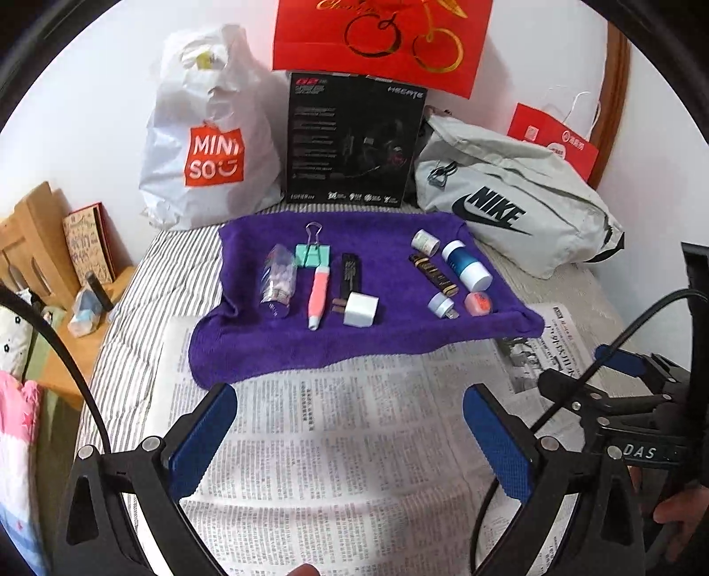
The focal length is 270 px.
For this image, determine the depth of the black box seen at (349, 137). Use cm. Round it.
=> 37 centimeters
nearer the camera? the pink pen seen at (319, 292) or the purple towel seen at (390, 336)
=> the purple towel
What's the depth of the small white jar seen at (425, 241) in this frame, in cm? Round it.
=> 36 centimeters
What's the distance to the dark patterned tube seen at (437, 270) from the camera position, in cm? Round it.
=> 34 centimeters
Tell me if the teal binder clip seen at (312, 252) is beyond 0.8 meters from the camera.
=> no
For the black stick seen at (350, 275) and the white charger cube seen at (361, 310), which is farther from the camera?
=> the black stick
